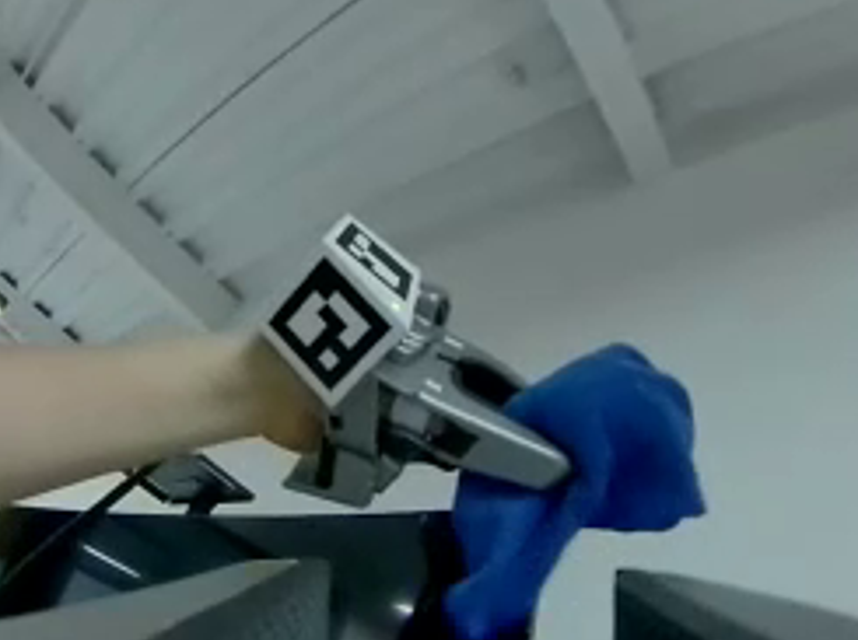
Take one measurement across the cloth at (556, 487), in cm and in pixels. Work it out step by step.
True span ≈ 15.6 cm
Edges: (461, 550), (689, 401)
Span in pixels = √((689 − 461)² + (550 − 401)²) = 272 px
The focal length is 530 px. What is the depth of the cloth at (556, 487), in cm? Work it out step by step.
Depth = focal length × true span ÷ span in pixels = 530 × 15.6 ÷ 272 = 30.4 cm
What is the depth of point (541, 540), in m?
0.274
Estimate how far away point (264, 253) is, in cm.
194.8
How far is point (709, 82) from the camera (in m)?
1.210
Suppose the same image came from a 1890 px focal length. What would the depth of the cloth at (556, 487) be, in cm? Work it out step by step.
Depth = focal length × true span ÷ span in pixels = 1890 × 15.6 ÷ 272 = 108.4 cm
